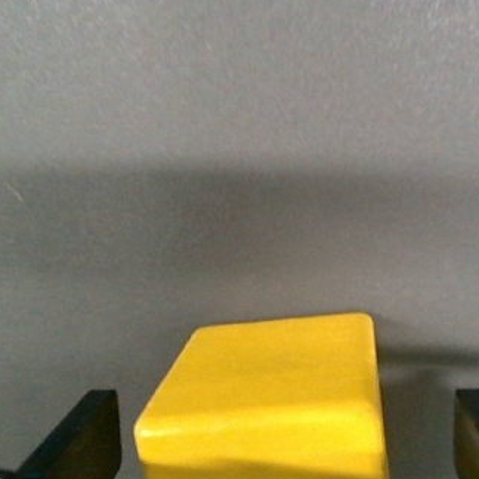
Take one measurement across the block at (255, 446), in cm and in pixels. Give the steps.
True span ≈ 4.7 cm
Opposite edges: (140, 457), (383, 435)
Span in the image = √((383 − 140)² + (457 − 435)²) = 244 px
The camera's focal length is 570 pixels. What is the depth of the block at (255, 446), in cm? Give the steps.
Distance = focal length × true span ÷ span in the image = 570 × 4.7 ÷ 244 = 11.0 cm
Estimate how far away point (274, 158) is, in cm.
15.2
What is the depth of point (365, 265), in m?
0.16
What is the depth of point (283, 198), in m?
0.15
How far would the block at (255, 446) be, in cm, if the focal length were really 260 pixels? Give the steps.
Distance = focal length × true span ÷ span in the image = 260 × 4.7 ÷ 244 = 5.0 cm
